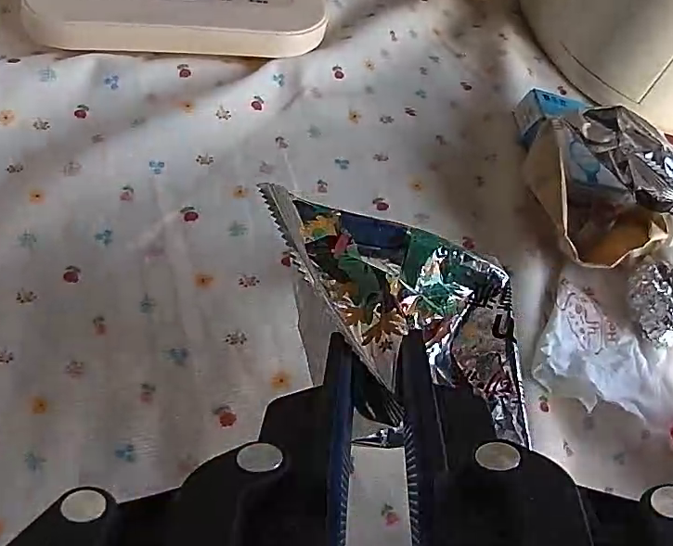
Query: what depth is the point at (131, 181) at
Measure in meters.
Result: 0.23 meters
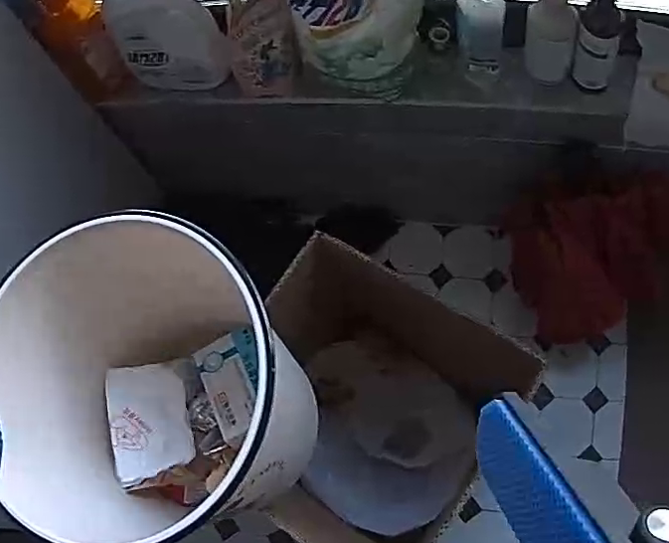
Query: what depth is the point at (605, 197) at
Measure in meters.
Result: 0.85 meters
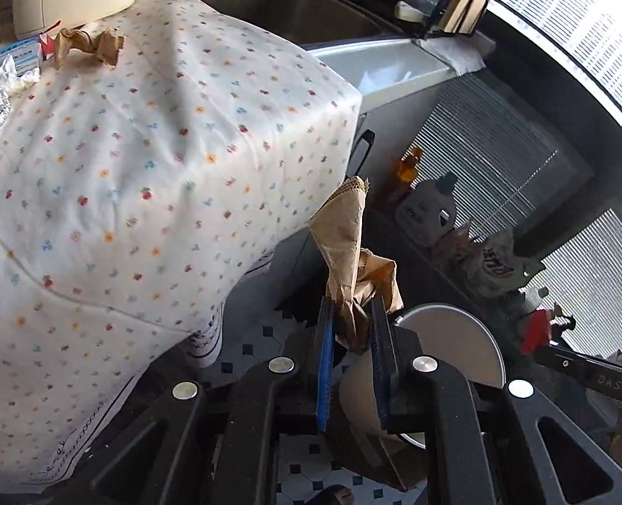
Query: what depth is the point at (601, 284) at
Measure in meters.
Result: 0.64 meters
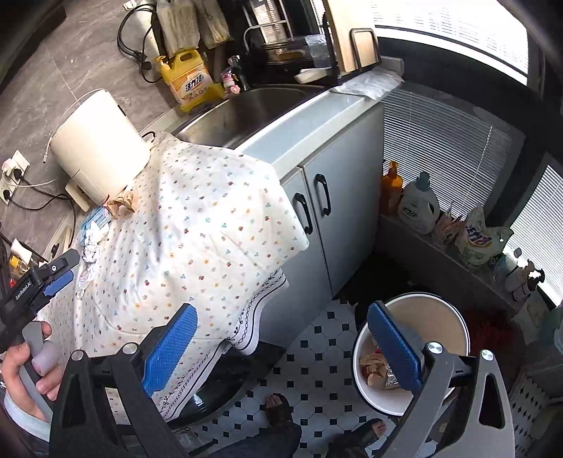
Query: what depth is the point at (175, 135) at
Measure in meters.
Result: 0.52 meters
